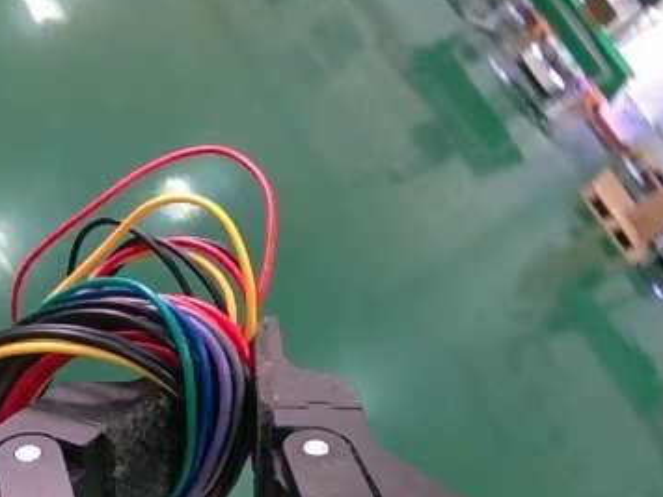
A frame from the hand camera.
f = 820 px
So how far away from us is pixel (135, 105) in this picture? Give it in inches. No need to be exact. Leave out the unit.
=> 94
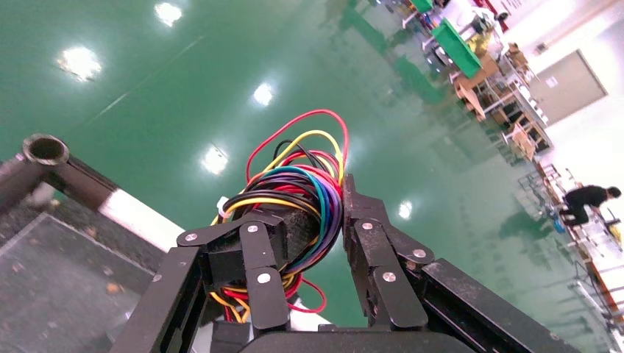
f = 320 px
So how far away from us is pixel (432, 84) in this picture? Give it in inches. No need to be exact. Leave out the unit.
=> 173
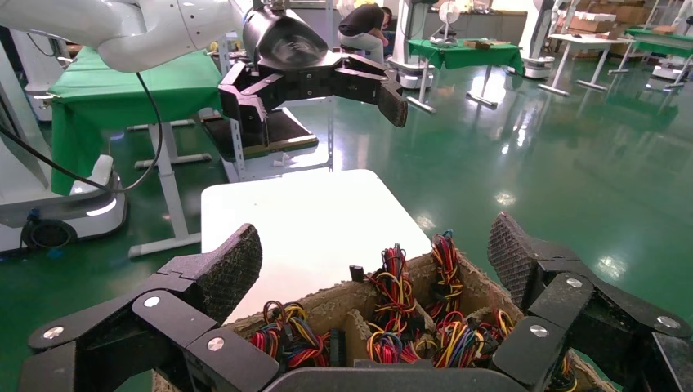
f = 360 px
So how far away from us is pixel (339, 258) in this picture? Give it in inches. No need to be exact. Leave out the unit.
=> 32
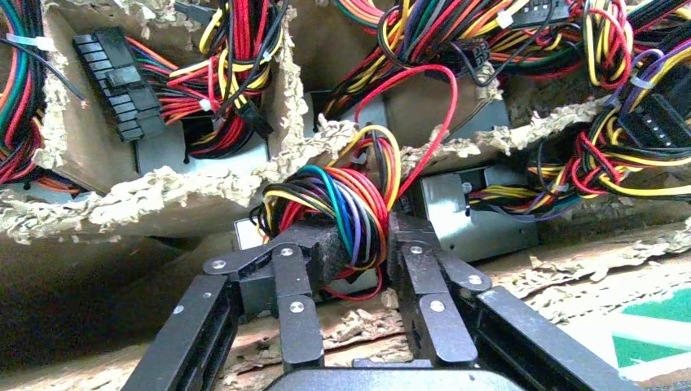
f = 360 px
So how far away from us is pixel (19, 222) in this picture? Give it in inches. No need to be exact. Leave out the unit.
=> 5
